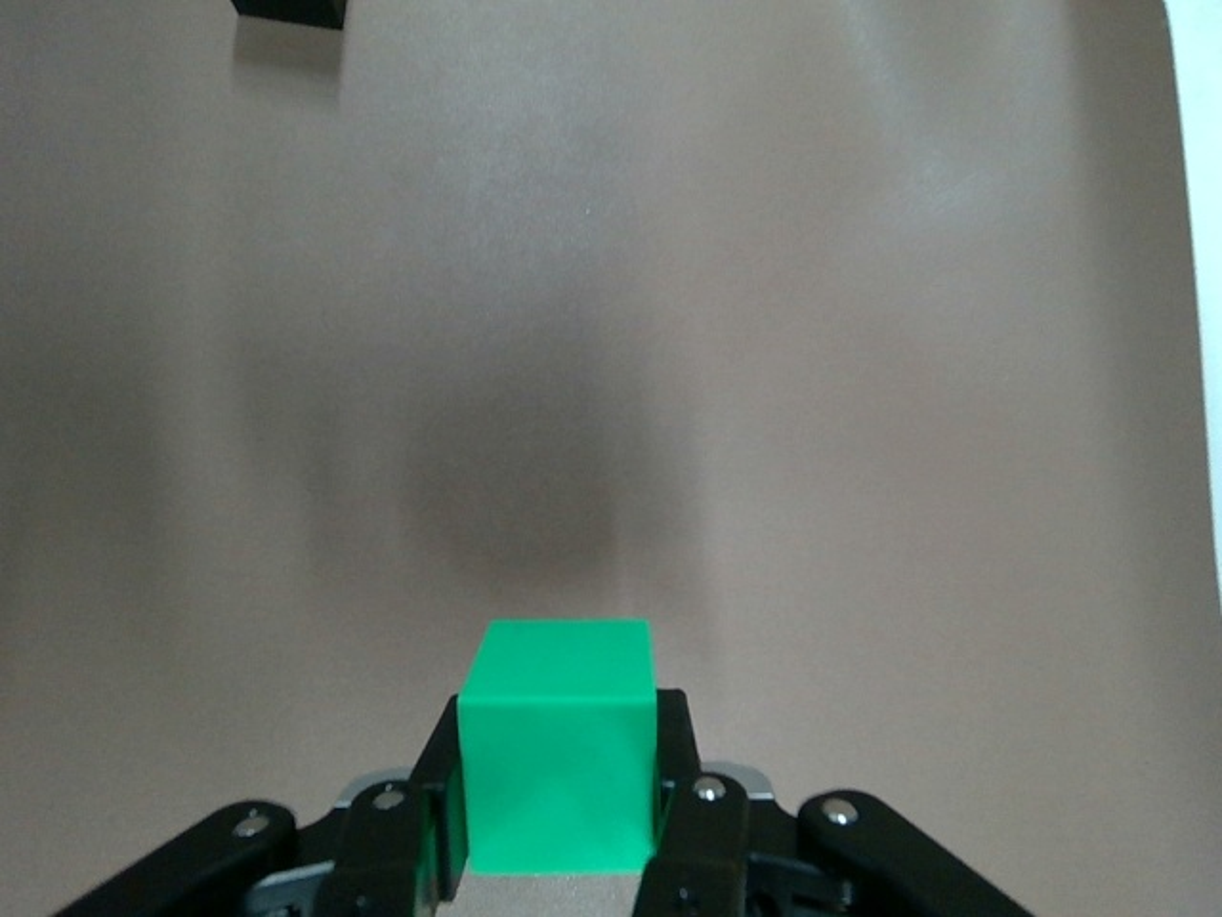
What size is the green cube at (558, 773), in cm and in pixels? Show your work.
Real span: about 4.7 cm
Endpoints: (555, 622), (560, 872)
Apparent span = sqrt((560 - 555)^2 + (872 - 622)^2) = 250 px
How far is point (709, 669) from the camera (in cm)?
23.9
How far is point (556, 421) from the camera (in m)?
0.242
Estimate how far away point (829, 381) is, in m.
0.255
